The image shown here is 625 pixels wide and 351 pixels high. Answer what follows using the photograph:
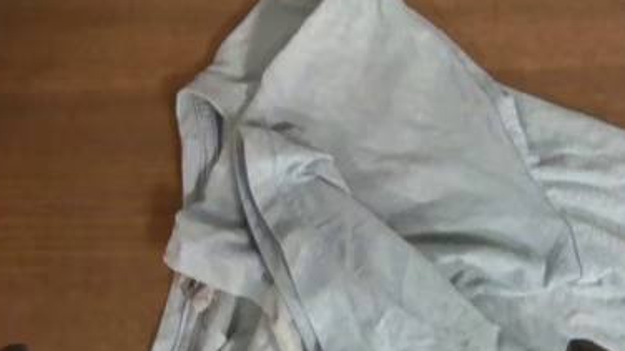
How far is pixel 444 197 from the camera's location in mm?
294

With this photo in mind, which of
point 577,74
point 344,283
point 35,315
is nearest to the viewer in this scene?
point 344,283

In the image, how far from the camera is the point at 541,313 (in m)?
0.293

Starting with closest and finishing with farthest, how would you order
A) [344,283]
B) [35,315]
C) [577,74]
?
[344,283]
[35,315]
[577,74]

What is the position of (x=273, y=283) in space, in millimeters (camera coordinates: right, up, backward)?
(-20, -56, -278)

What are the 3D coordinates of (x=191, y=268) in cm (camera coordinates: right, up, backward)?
(-6.4, -4.9, -28.3)

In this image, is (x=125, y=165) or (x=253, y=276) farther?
(x=125, y=165)

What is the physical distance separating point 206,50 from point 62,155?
0.344ft

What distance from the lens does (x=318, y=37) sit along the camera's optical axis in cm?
29.5

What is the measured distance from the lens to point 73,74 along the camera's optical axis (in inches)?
12.67

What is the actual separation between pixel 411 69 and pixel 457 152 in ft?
0.175

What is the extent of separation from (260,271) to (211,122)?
0.290 ft

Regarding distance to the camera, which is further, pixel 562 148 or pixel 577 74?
pixel 577 74

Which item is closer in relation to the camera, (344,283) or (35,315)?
(344,283)

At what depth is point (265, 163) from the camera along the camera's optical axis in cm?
28.1

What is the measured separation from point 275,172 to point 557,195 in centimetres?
15.2

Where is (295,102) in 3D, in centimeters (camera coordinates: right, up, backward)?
(-1.0, 4.1, -30.1)

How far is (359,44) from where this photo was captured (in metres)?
0.302

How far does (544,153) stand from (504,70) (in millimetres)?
56

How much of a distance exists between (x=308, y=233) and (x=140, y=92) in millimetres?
134

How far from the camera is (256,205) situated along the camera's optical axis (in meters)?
0.285

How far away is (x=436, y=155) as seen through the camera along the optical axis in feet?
0.978

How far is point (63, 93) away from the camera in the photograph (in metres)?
0.320
